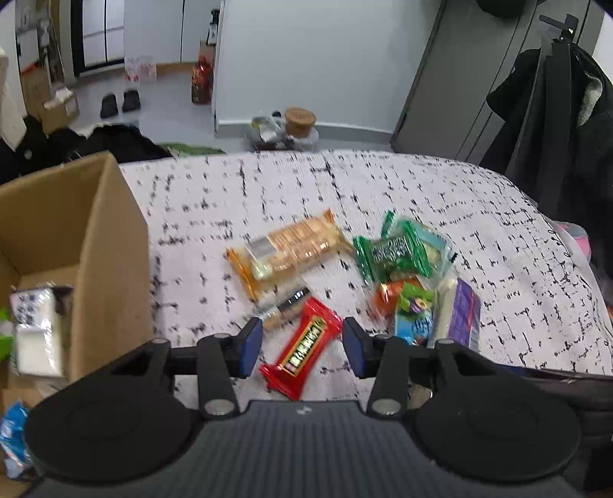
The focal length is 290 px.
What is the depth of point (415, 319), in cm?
19.5
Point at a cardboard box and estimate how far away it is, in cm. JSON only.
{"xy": [73, 223], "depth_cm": 16.3}
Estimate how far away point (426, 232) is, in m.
0.254
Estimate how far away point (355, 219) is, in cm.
28.5
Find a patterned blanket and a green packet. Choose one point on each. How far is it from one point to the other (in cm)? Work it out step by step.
Patterned blanket: pixel (543, 317), depth ≈ 22.5 cm
Green packet: pixel (401, 251), depth ≈ 21.8 cm
Difference across the image ≈ 20.1 cm
Depth difference = 22.5 - 21.8 = 0.7 cm
Total distance = √(difference across the image² + depth difference²) = √(20.1² + 0.7²) = 20.1 cm
